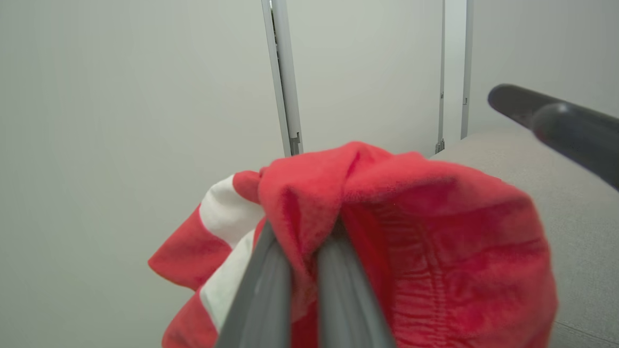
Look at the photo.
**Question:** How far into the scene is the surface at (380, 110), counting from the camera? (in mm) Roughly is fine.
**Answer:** About 1071mm.

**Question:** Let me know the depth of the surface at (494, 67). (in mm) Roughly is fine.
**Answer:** About 1180mm.

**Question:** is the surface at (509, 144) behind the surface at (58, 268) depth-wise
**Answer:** Yes.

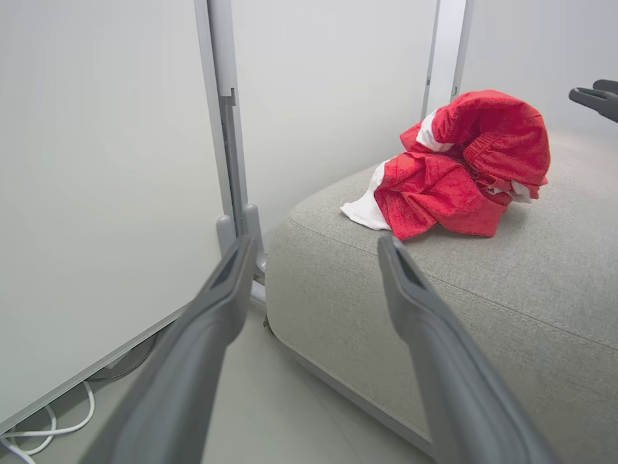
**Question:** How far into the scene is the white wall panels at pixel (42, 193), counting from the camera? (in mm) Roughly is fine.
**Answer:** About 449mm.

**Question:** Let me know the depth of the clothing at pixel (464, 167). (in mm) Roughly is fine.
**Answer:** About 375mm.

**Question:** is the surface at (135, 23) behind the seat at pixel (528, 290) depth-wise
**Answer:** Yes.

